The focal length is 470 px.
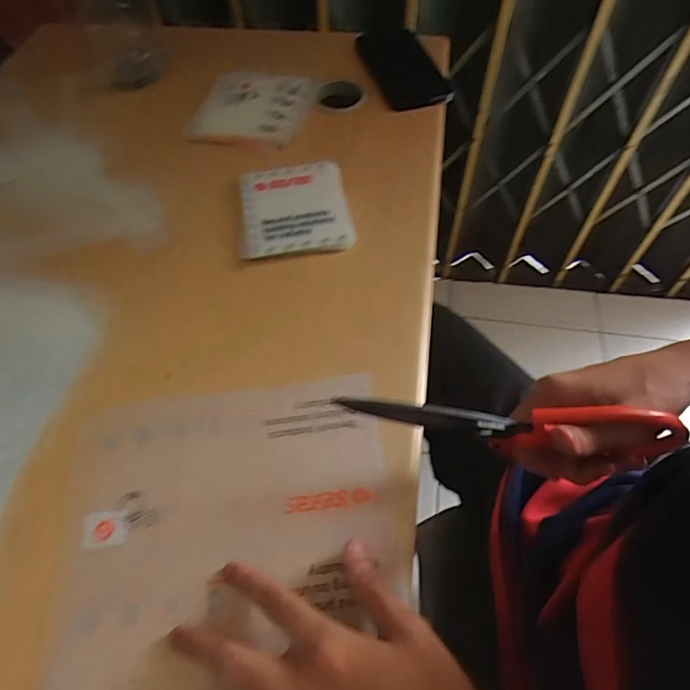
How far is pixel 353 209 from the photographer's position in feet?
1.432

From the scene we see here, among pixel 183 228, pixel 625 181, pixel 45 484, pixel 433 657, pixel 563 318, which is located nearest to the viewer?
pixel 433 657

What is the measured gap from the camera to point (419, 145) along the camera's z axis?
1.626 feet

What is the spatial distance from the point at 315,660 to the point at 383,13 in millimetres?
991

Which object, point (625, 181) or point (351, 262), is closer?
point (351, 262)

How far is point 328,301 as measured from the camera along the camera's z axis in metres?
0.394

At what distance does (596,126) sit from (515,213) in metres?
0.247

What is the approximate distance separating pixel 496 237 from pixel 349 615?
1.148 m

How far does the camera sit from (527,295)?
52.14 inches

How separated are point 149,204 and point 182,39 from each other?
0.282 meters

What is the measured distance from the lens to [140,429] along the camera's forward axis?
1.098 ft

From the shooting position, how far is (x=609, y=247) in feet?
4.119

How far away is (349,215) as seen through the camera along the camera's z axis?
1.415 ft

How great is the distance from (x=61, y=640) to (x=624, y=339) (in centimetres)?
133.9

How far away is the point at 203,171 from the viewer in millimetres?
469

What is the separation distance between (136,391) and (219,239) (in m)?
0.158

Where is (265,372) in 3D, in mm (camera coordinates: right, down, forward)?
(-62, 21, 363)

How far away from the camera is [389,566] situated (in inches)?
11.20

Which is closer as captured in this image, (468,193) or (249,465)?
(249,465)

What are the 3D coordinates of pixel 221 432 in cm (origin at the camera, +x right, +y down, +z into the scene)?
(-8.8, 6.3, 33.3)

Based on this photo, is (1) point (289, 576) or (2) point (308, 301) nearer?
(1) point (289, 576)

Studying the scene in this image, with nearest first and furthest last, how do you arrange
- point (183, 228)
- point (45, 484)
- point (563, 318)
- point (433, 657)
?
point (433, 657)
point (45, 484)
point (183, 228)
point (563, 318)

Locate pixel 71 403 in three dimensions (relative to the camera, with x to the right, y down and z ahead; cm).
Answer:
(-20.3, 4.4, 34.6)
